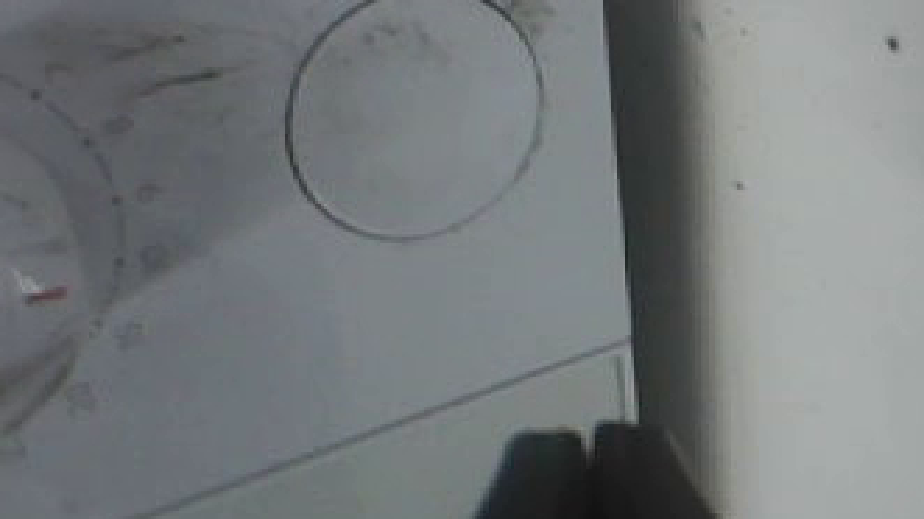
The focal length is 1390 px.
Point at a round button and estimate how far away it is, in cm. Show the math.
Location: (417, 104)
Endpoints: (296, 172), (531, 55)
Size in pixels = sqrt((531 - 296)**2 + (172 - 55)**2) = 263 px
True size ~ 3.5 cm
Depth = focal length * true size / size in pixels = 1390 * 3.5 / 263 = 18.5 cm
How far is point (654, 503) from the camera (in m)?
0.100
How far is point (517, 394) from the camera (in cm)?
20.7
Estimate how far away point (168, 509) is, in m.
0.188
